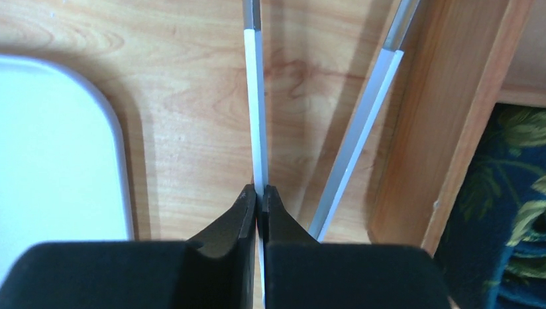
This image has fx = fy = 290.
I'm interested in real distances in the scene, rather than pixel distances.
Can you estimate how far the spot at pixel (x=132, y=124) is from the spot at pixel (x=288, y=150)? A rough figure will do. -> Approximately 8 centimetres
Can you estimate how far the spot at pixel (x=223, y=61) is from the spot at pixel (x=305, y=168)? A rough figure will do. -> Approximately 7 centimetres
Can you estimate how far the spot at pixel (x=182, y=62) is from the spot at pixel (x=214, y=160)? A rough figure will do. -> Approximately 5 centimetres
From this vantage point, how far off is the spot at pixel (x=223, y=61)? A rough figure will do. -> Approximately 13 centimetres
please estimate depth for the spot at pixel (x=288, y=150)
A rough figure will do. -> Approximately 15 centimetres
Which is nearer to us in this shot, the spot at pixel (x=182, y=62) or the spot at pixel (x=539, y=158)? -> The spot at pixel (x=539, y=158)
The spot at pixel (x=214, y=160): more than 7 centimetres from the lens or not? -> Yes
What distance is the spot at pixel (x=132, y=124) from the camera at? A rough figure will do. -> Approximately 14 centimetres
